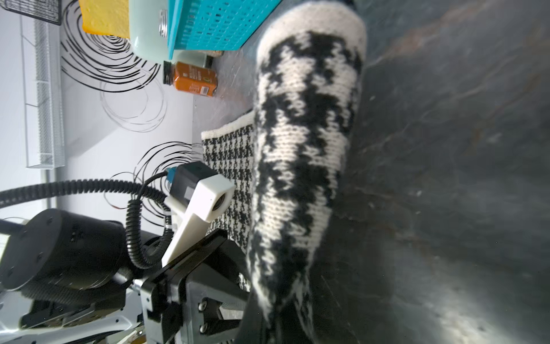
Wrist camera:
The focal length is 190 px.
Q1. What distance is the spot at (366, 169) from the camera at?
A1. 13.2 centimeters or so.

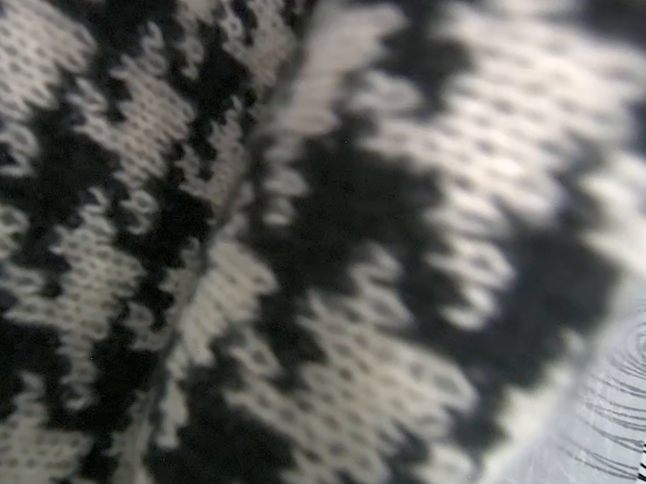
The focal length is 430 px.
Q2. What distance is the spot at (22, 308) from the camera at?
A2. 6.8 centimeters or so.

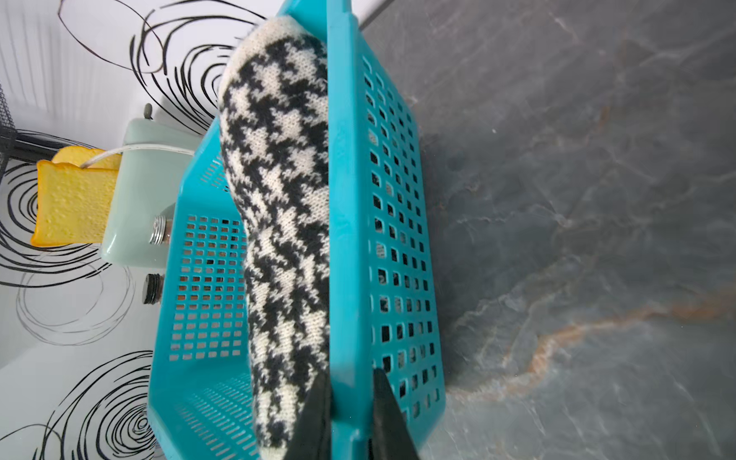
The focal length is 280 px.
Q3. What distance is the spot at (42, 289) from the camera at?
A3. 55.5 centimeters or so.

